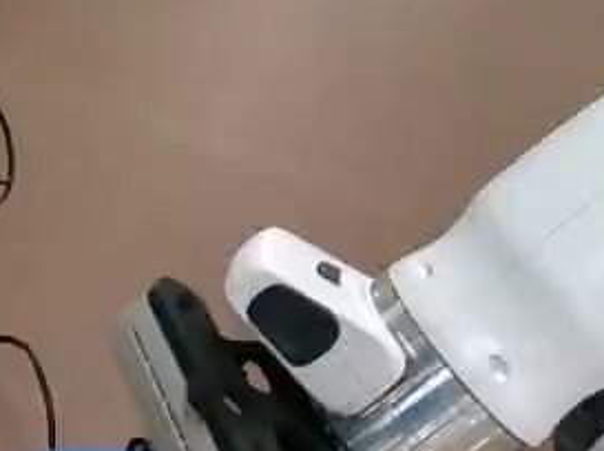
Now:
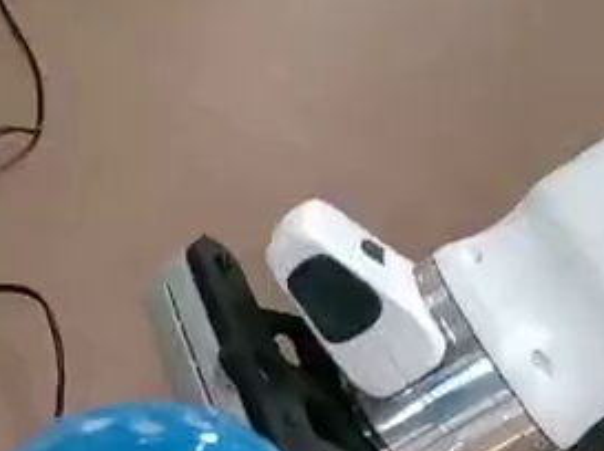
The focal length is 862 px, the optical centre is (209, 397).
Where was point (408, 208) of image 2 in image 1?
[383, 218]
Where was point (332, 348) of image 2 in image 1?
[297, 372]
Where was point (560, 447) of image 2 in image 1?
[530, 445]
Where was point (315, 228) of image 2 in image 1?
[269, 258]
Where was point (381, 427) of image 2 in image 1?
[353, 444]
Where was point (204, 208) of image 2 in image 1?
[175, 242]
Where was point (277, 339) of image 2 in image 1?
[245, 367]
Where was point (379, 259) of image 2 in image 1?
[335, 281]
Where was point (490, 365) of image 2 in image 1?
[450, 374]
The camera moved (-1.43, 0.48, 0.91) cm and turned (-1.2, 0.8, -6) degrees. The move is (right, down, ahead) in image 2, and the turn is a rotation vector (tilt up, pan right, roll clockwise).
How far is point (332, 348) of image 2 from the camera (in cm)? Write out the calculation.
Same point in image 1: (297, 372)
Lens distortion: small
Corrected for the turn = (297, 372) rotated by (1.2, -0.8, 6) degrees = (288, 363)
Disparity in x = 288 - 332 = -44 px
Pixels from centre = 288 - 209 = 79 px
Depth = (focal length * move right - pixels from centre * move ahead) / disparity = (862 * (-1.43) - 79 * 0.91) / (-44) = (-1232.66 - 71.89) / (-44) = -1304.55 / (-44) = 29.6 cm
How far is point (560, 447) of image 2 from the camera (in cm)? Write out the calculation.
Same point in image 1: (530, 445)
Lens distortion: small
Corrected for the turn = (530, 445) rotated by (1.2, -0.8, 6) degrees = (510, 459)
Disparity in x = 510 - 560 = -50 px
Pixels from centre = 510 - 209 = 301 px
Depth = (focal length * move right - pixels from centre * move ahead) / disparity = (862 * (-1.43) - 301 * 0.91) / (-50) = (-1232.66 - 273.91) / (-50) = -1506.57 / (-50) = 30.1 cm
